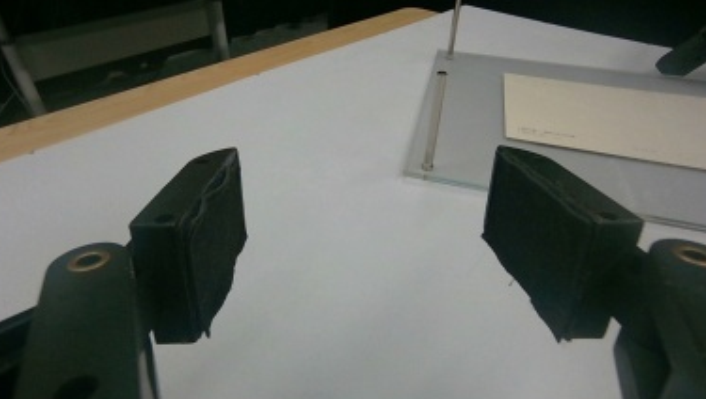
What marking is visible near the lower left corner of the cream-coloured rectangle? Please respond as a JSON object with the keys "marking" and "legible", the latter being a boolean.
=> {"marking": "small line of dark print", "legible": false}
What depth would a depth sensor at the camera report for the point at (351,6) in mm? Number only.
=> 1243
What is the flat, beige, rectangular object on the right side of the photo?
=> It appears to be a piece of card or stiff paper.
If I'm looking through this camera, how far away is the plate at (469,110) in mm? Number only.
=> 361
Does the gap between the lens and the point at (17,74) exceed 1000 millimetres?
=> Yes
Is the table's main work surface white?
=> Yes, the main work surface is white.
